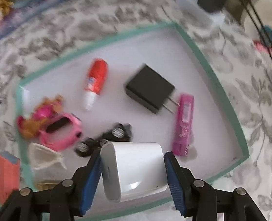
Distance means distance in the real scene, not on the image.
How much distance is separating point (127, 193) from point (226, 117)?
0.543ft

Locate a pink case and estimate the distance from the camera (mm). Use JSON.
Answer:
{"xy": [184, 123], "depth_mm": 177}

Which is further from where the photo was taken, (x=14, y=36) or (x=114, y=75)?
(x=14, y=36)

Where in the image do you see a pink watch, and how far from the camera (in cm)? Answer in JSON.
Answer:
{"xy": [62, 130], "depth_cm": 19.4}

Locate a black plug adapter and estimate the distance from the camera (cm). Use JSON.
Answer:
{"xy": [150, 92], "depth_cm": 17.4}

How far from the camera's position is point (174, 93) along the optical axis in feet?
0.660

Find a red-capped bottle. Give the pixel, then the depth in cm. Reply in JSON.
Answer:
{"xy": [95, 82], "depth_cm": 19.2}

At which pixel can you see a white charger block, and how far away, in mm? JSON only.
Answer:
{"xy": [134, 169], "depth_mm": 94}

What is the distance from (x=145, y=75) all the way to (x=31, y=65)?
0.238m

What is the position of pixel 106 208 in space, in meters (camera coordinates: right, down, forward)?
(-0.038, 0.127, 0.161)

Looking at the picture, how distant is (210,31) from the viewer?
0.238 metres

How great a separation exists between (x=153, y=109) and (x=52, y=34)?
27.6cm

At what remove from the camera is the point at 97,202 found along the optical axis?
164 mm

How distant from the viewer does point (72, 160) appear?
183mm

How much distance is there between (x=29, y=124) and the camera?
0.165m

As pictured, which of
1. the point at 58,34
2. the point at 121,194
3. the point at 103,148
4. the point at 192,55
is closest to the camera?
the point at 121,194

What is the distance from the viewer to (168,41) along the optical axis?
0.746 feet

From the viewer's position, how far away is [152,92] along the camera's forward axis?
0.572 ft

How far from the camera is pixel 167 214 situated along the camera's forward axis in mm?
156

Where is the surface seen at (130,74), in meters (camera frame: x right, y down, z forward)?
(-0.008, -0.052, 0.213)

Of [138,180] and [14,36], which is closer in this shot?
[138,180]

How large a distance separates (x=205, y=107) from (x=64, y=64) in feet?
0.738
